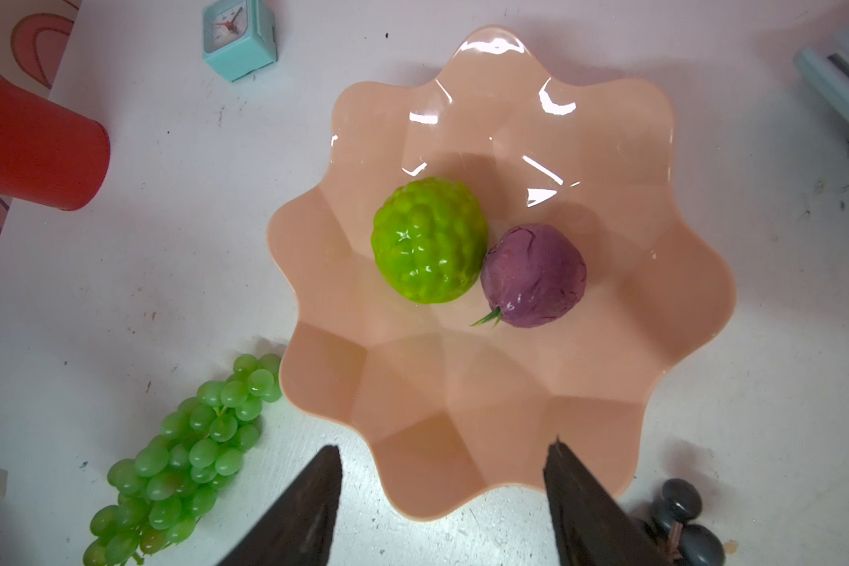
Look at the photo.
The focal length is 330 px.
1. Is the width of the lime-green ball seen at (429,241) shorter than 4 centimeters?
nope
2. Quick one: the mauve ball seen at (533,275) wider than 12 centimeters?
nope
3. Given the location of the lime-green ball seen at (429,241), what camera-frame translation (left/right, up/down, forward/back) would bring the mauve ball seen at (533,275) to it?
5.5 centimeters to the left, 1.8 centimeters up and 1.2 centimeters forward
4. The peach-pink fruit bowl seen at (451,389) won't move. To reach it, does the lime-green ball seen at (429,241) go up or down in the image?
down
